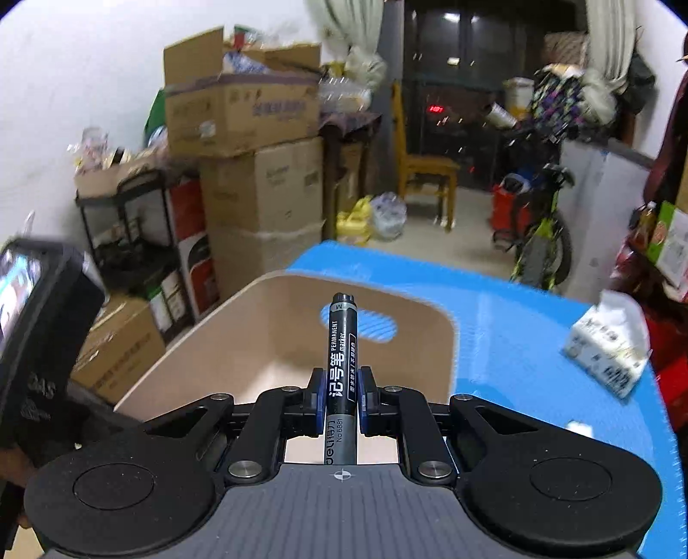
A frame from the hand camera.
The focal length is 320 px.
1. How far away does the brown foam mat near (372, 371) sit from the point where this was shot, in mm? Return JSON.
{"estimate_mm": null}
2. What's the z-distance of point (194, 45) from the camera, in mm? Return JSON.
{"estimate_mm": 566}
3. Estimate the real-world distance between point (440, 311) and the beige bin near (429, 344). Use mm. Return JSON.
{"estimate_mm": 35}
